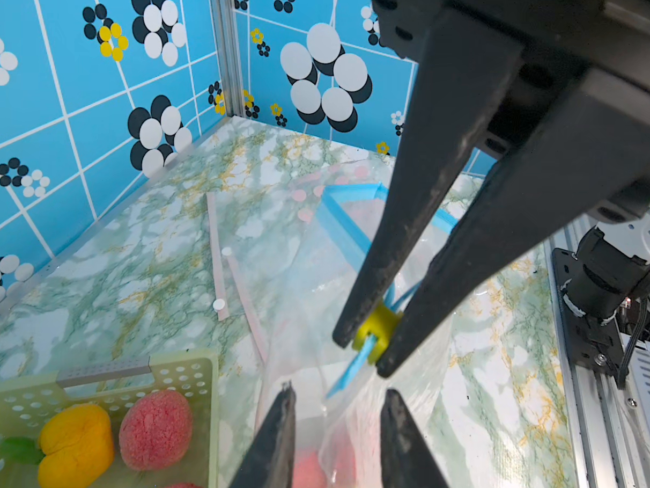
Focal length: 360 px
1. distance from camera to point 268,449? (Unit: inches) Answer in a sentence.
The range from the camera to point 268,449 is 3.0 inches.
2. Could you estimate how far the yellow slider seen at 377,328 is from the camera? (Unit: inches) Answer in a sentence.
The range from the camera to the yellow slider seen at 377,328 is 3.8 inches.
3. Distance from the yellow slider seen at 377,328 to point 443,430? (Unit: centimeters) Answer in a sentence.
A straight line from point 443,430 to the yellow slider seen at 377,328 would be 39.2 centimeters long.
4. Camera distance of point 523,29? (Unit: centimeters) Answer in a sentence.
Point 523,29 is at a depth of 6.9 centimeters.
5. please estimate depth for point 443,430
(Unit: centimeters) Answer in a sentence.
The camera sees point 443,430 at a depth of 42.7 centimeters.
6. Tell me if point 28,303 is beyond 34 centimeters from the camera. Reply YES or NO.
YES
